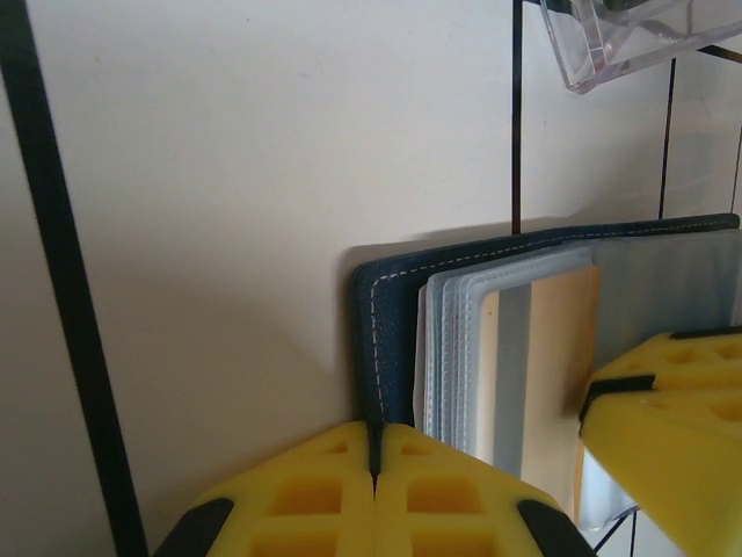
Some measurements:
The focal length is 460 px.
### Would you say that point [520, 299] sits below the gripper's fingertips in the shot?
no

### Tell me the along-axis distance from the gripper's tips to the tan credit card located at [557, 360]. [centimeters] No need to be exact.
3

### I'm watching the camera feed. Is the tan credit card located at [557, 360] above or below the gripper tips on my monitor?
above

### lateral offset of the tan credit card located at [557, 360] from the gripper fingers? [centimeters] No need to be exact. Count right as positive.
5

